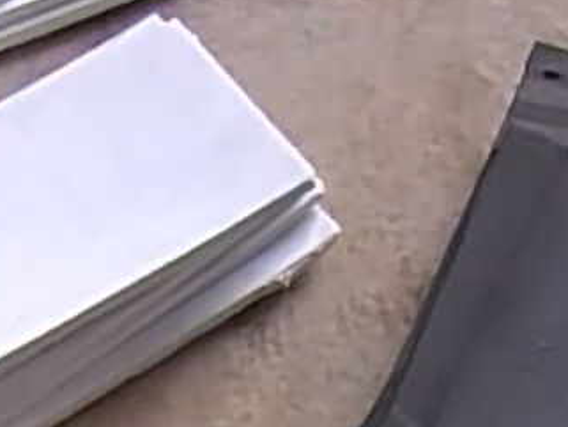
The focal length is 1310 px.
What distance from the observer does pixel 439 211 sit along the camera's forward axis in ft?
2.348

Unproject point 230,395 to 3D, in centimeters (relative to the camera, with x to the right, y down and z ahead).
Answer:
(-2.6, 8.7, 62.7)

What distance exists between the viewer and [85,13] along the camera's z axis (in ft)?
2.475

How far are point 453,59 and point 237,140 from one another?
19.6cm

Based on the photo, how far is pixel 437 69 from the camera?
0.762 meters

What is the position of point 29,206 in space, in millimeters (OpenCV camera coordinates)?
(-120, -3, 607)

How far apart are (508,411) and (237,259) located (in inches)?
5.85

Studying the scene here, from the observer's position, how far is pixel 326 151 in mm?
717

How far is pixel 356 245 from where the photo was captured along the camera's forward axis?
684 millimetres

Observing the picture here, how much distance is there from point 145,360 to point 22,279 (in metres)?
0.079

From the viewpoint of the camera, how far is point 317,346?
2.126 feet

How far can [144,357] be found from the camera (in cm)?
62.1

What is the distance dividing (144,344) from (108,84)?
0.130 meters

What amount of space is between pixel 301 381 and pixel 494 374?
105 mm

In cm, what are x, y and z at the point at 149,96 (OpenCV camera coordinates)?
(-6.6, -5.7, 63.8)

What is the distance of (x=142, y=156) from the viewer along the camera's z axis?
62.1cm

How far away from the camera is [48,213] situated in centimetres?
60.4
